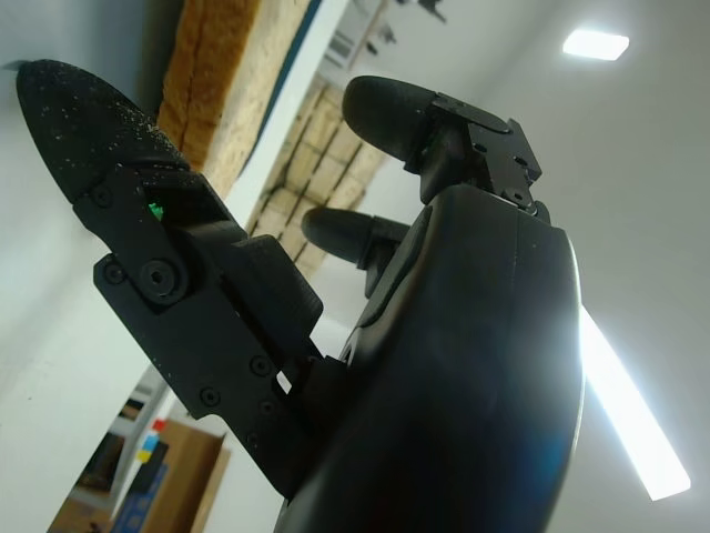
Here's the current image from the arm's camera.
(1) How much further away from here is pixel 401,188 than pixel 94,500 in metres? Just the number.
Solution: 2.398
(2) What's the range from the camera to pixel 254,372 in metres? Just the number.
Solution: 0.069
(3) Say how far pixel 94,500 is from pixel 254,372. (Unit: metres) Just the number.
Solution: 1.813
(4) camera distance: pixel 125,433 less than pixel 286,356? (yes/no)
Solution: no
